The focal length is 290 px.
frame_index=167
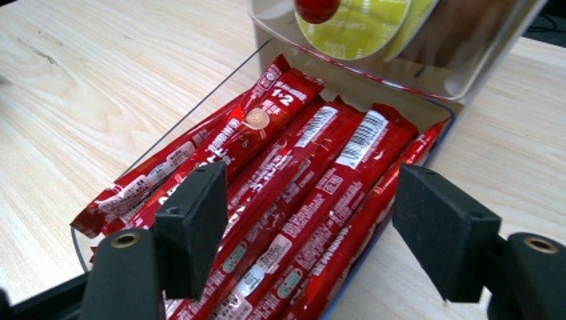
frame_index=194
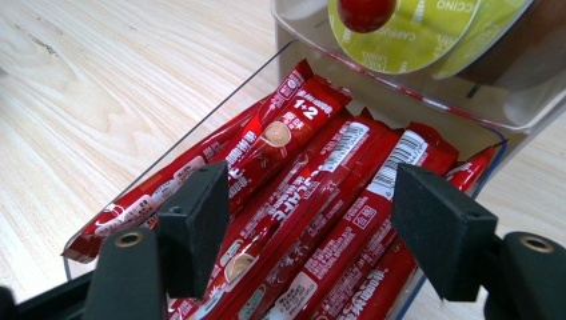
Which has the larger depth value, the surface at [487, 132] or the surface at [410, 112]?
surface at [410, 112]
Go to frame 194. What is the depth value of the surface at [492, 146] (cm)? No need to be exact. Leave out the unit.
12
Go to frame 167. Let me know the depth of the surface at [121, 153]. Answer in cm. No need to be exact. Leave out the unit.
24
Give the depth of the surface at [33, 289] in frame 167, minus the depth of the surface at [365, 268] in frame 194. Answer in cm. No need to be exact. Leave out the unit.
7
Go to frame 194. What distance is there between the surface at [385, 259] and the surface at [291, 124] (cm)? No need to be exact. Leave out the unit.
7
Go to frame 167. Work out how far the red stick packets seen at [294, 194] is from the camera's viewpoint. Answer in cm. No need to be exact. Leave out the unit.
13
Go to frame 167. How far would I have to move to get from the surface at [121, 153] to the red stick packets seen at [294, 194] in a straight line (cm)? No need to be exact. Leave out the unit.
18
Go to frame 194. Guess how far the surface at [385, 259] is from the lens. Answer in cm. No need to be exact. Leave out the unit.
11
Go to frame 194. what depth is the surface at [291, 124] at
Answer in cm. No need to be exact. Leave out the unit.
14
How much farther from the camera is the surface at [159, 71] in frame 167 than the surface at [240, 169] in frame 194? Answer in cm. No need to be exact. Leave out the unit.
18
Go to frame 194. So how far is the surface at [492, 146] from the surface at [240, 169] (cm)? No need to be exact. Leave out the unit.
11
